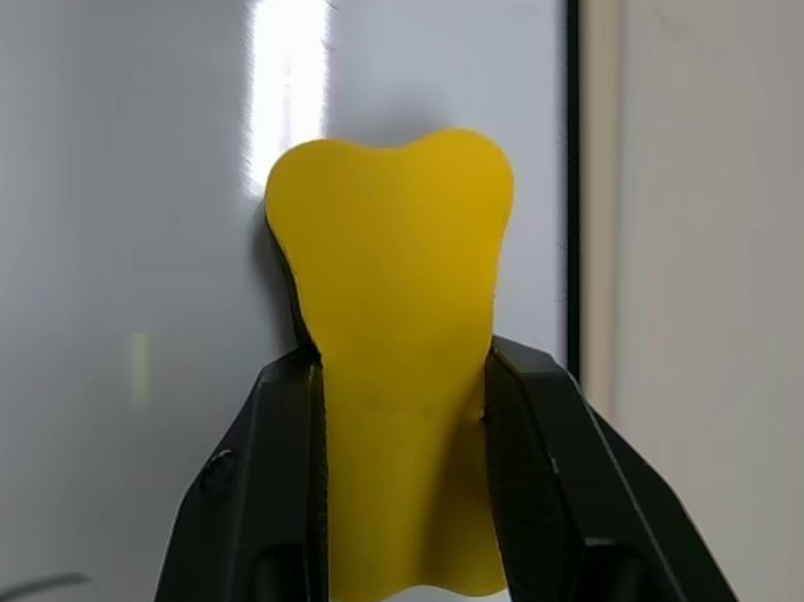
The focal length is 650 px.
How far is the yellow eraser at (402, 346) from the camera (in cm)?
9.4
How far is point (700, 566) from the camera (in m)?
0.061
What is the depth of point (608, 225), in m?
0.120
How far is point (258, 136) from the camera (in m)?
0.106
